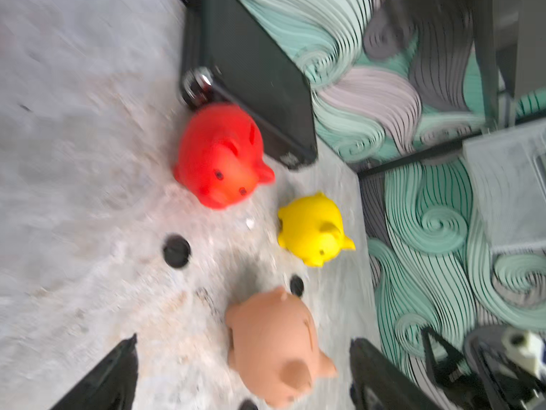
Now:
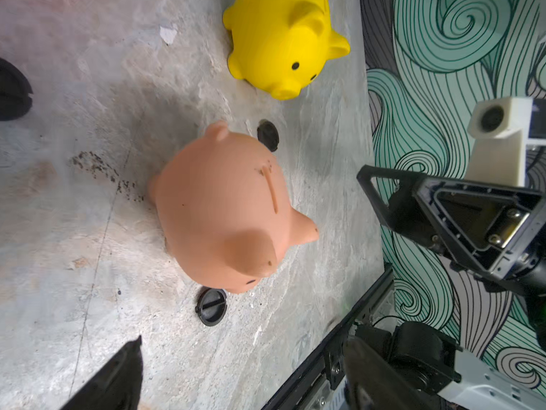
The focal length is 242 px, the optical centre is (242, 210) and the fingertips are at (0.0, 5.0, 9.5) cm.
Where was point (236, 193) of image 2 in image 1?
[289, 332]
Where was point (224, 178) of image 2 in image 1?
[283, 321]
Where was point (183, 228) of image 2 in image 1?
[254, 349]
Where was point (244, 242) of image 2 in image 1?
[293, 367]
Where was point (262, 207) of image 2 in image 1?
[304, 346]
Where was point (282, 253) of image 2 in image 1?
[314, 380]
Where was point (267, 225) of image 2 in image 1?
[306, 358]
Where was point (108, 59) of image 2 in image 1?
[221, 237]
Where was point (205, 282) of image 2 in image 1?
[258, 393]
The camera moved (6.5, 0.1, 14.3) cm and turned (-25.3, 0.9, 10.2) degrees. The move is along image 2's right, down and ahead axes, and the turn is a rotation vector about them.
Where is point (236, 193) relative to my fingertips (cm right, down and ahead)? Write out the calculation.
Match in image 1: (289, 332)
Lens distortion: small
With the camera's turn undone = (289, 332) rotated by (25.3, -0.9, -10.2) degrees = (290, 208)
Shift in x = 290 − 236 = 54 px
Pixels from centre = 290 − 242 = 48 px
Depth = (focal length × move right − pixels from centre × move ahead) ÷ shift = (242 × 6.5 − 48 × 14.3) ÷ 54 = (1573 − 686.4) ÷ 54 = 886.6 ÷ 54 = 16.4 cm
Right of the camera ≈ -0.4 cm
Down from the camera ≈ -1.0 cm
From the fingertips = (right, down, depth) − fingertips = (-0.4, -1.0, 16.4) − (0.0, 5.0, 9.5) = (-0.4, -6.0, 6.9) cm
Would the fingertips close on that exact spot? no
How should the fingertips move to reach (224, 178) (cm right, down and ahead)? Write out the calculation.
Match in image 1: (283, 321)
Lens distortion: small
With the camera's turn undone = (283, 321) rotated by (25.3, -0.9, -10.2) degrees = (284, 200)
Shift in x = 284 − 224 = 60 px
Pixels from centre = 284 − 242 = 42 px
Depth = (focal length × move right − pixels from centre × move ahead) ÷ shift = (242 × 6.5 − 42 × 14.3) ÷ 60 = (1573 − 600.6) ÷ 60 = 972.4 ÷ 60 = 16.2 cm
Right of the camera ≈ -1.1 cm
Down from the camera ≈ -2.0 cm
From the fingertips = (right, down, depth) − fingertips = (-1.1, -2.0, 16.2) − (0.0, 5.0, 9.5) = (-1.1, -7.0, 6.7) cm
Would the fingertips close on that exact spot? no
